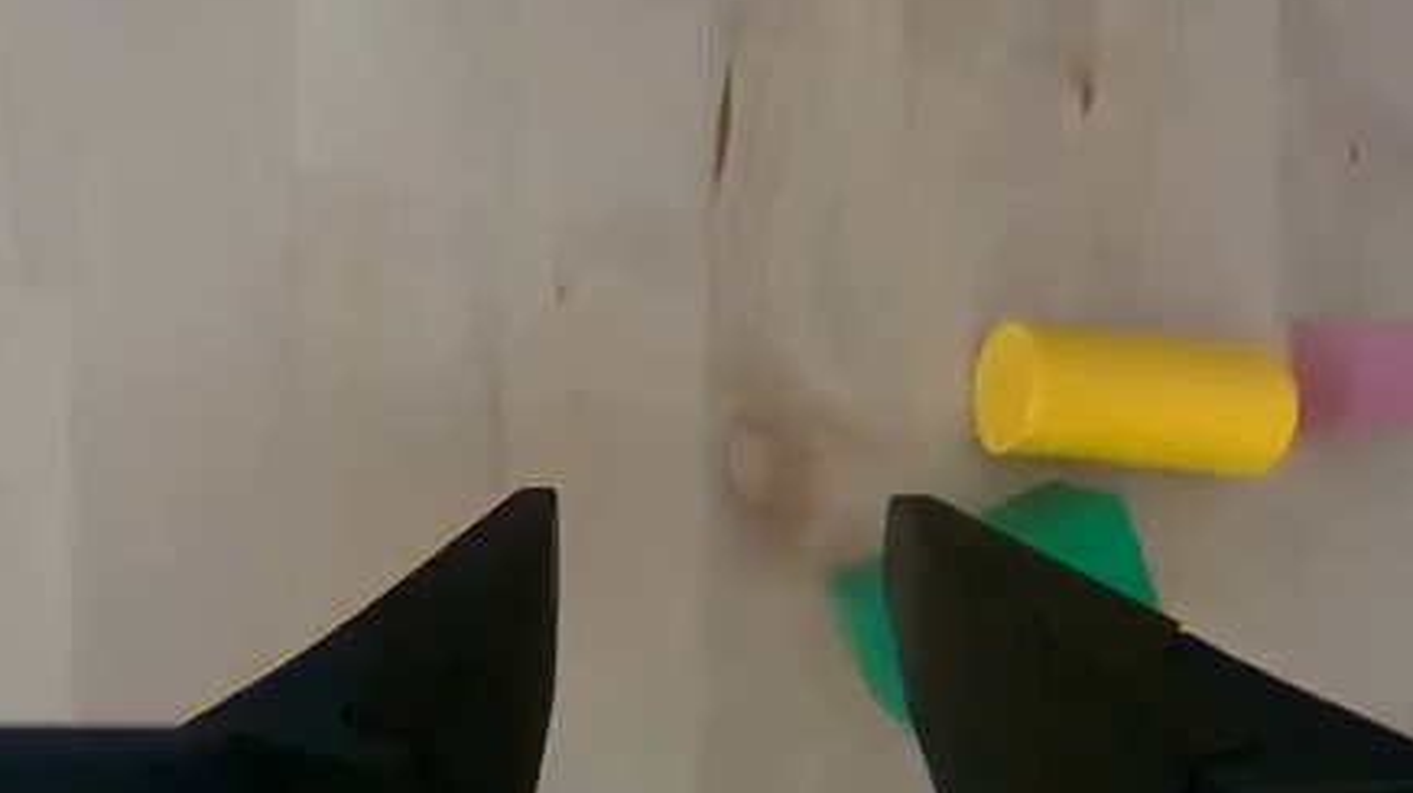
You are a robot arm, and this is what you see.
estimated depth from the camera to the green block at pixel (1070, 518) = 8.7 inches
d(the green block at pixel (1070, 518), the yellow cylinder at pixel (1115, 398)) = 1.1 inches
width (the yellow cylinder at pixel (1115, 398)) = 1.1 inches
